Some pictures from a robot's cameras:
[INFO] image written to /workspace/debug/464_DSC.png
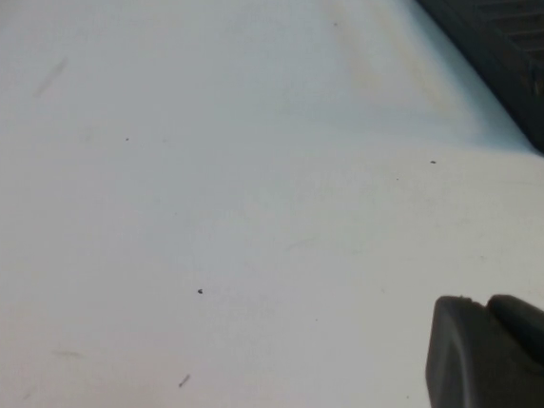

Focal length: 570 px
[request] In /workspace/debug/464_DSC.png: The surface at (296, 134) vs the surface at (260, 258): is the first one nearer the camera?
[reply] Nope
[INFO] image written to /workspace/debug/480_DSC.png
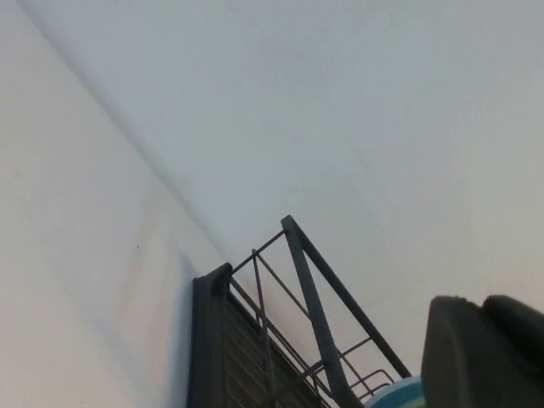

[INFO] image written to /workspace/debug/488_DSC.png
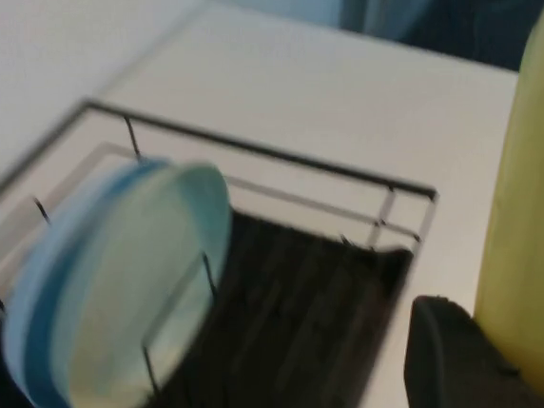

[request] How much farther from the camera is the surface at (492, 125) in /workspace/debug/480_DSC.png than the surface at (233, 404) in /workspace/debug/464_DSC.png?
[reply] 48.2 centimeters
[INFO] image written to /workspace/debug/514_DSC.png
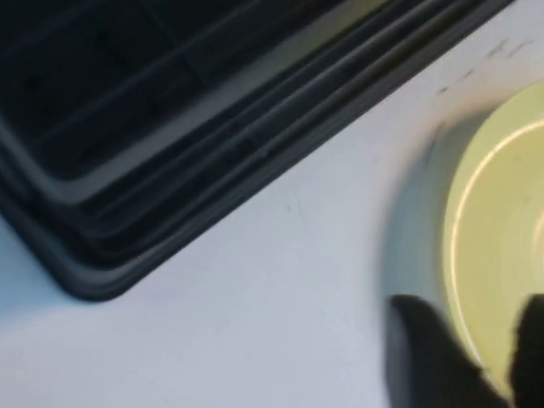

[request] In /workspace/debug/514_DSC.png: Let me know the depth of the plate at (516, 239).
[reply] 26.0 centimeters
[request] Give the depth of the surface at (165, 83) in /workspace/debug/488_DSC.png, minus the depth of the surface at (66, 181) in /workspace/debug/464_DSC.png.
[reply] 29.6 centimeters
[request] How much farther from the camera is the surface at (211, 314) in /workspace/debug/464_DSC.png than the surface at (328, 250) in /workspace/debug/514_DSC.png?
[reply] 4.2 centimeters
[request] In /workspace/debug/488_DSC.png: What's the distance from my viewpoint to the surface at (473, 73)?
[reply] 64.0 centimeters
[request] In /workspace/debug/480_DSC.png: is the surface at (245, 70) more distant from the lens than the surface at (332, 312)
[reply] Nope
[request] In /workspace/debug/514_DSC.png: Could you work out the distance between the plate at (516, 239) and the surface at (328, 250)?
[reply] 8.7 centimeters
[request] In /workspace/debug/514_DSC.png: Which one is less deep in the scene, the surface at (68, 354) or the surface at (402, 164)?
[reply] The surface at (68, 354)
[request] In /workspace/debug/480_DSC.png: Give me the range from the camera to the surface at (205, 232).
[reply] 77.1 centimeters
